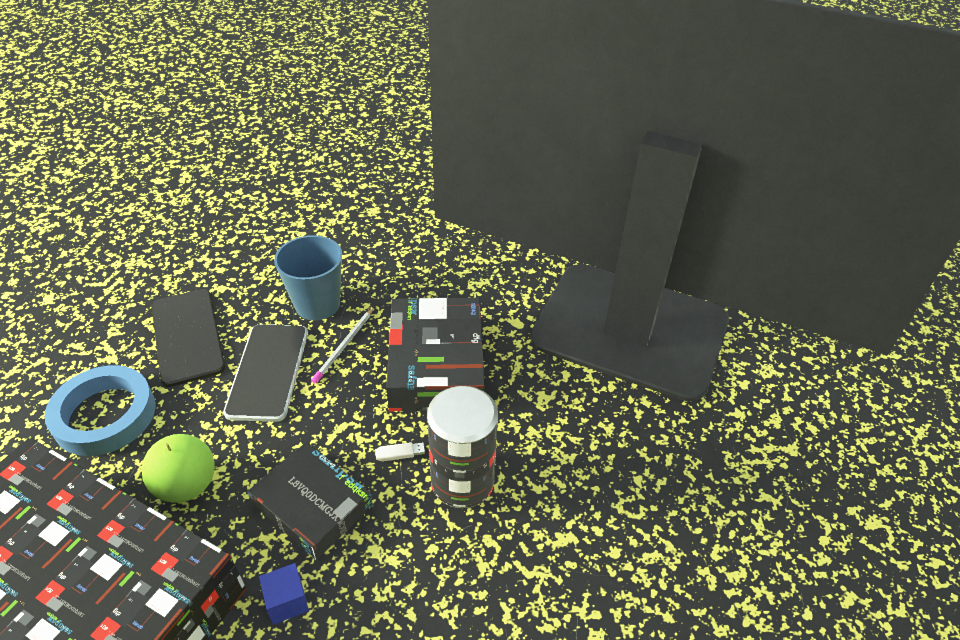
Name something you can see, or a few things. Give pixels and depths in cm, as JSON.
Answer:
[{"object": "cube", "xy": [283, 593], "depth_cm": 65.5}, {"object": "can", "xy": [462, 445], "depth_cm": 67.0}]

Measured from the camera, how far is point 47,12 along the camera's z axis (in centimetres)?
154.3

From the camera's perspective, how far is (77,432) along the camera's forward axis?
78.1cm

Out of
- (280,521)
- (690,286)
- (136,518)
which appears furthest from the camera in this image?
(690,286)

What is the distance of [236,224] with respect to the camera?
1.07 m

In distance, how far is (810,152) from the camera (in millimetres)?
684

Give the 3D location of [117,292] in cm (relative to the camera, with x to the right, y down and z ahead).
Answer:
(-47.2, -3.6, 96.4)

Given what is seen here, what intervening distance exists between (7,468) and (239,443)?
0.21m

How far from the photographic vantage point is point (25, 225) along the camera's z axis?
1056 mm

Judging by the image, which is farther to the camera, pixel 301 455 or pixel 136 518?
pixel 301 455

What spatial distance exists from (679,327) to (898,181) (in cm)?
31.7

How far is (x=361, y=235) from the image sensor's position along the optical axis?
3.457 ft

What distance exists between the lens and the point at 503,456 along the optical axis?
0.80 metres

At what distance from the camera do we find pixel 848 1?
165.6 centimetres

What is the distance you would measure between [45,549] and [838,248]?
0.79m

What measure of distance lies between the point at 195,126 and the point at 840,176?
100.5 cm

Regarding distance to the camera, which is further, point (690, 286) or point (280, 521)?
point (690, 286)

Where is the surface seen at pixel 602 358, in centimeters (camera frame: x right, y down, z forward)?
(14.6, 4.6, 88.6)
